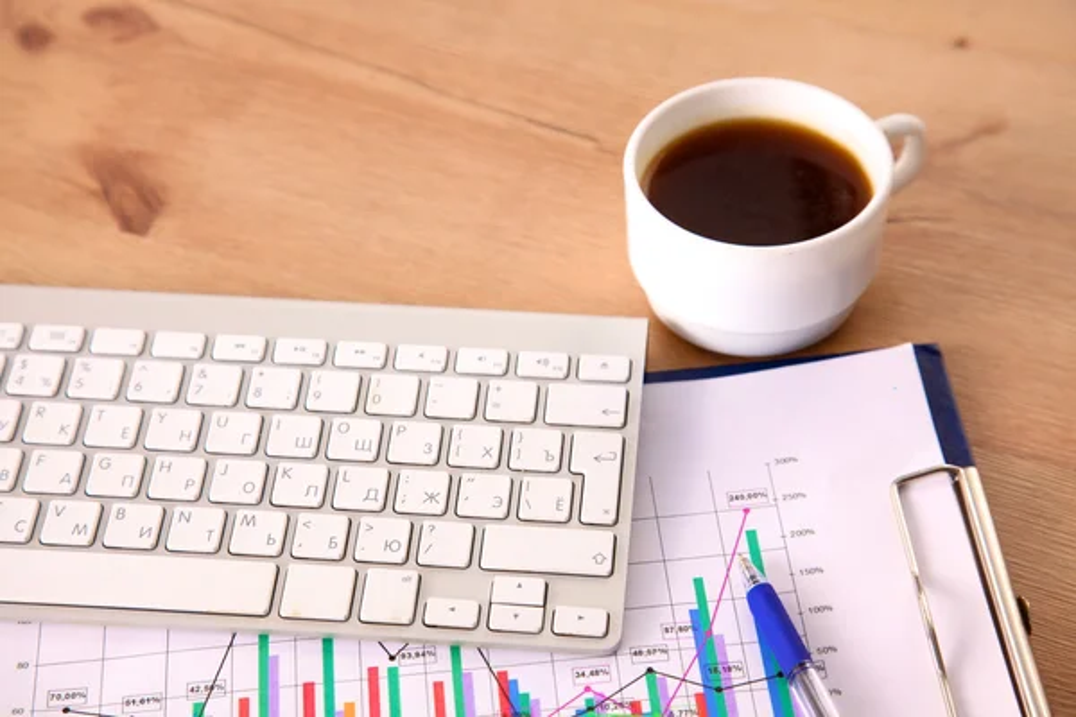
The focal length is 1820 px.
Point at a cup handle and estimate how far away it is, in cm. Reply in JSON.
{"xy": [908, 149], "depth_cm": 57.9}
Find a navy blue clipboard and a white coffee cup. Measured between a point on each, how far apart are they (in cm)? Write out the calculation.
Navy blue clipboard: at (928, 373), depth ≈ 56.9 cm
White coffee cup: at (764, 275), depth ≈ 54.2 cm
Offset in the image plane ≈ 6.2 cm
Depth offset = 56.9 − 54.2 = 2.7 cm
Distance = √(offset in the image plane² + depth offset²) = √(6.2² + 2.7²) = 6.8 cm
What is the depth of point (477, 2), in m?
0.70
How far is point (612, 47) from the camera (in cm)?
68.0
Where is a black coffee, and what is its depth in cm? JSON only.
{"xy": [757, 181], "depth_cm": 57.6}
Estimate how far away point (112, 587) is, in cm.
54.0
